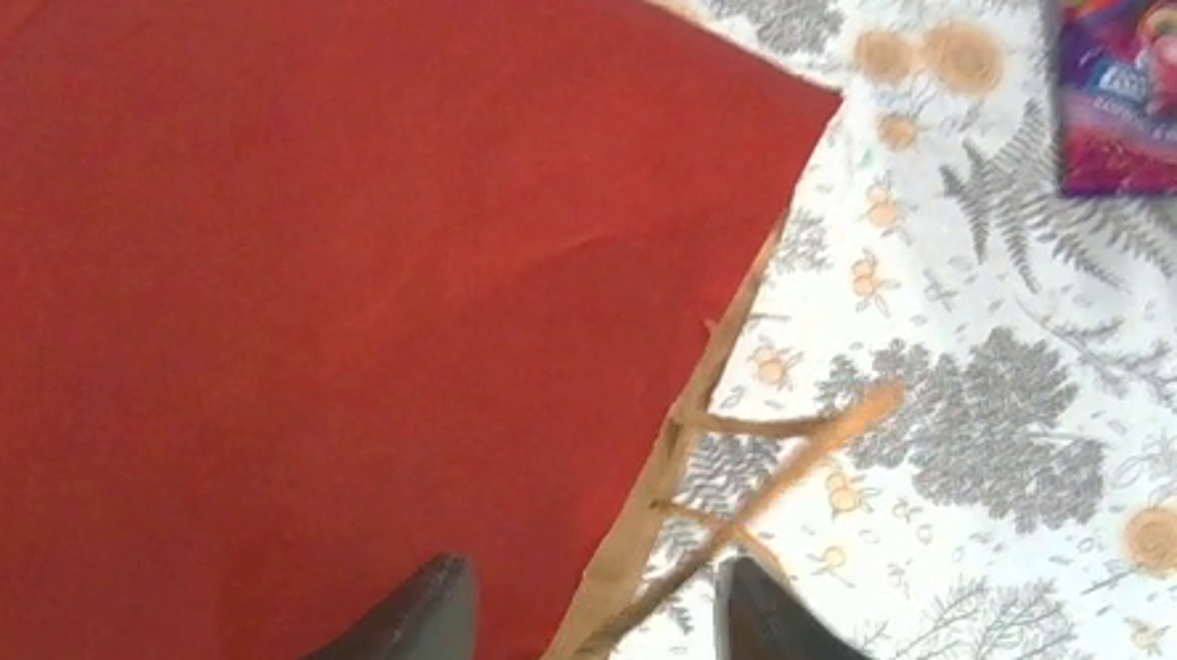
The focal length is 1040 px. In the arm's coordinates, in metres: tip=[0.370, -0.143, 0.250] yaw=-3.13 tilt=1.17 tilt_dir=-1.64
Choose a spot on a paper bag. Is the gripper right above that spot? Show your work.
Paper bag: pixel (239, 303)
Where the gripper would land: (534, 630)
Gap right in the image: about -0.068 m
Gap up in the image: about 0.076 m
Image right, in the arm's axes = (cos(yaw), sin(yaw)) = (cos(-3.13), sin(-3.13)) = (-1.000, -0.012)
Image up, in the arm's axes = (-sin(yaw), cos(yaw)) = (0.012, -1.000)
Move = gap right * image right + gap up * image up = -0.068 * (-1.000, -0.012) + 0.076 * (0.012, -1.000) = (0.069, -0.075) m
Goal = tip + move = (0.370, -0.143) + (0.069, -0.075) = (0.439, -0.218) m
Length of the move = sqrt(0.069^2 + (-0.075)^2) = 0.102 m
Lined up (within 0.02 m)? 0.102 >= 0.02, so no
